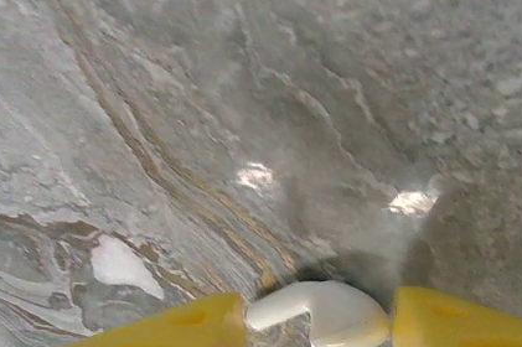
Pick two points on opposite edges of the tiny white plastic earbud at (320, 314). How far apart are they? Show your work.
Actual size ≈ 1.3 cm
Edge pixels: (310, 344), (333, 280)
Size in the image = √((333 - 310)² + (344 - 280)²) = 68 px
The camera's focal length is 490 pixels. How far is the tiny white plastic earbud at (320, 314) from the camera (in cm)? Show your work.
Depth = focal length · actual size / size in the image = 490 · 1.3 / 68 = 9.4 cm
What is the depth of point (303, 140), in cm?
8.9
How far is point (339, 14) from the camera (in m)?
0.076
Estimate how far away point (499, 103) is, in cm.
7.4
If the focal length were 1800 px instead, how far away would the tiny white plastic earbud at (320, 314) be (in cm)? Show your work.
Depth = focal length · actual size / size in the image = 1800 · 1.3 / 68 = 34.4 cm
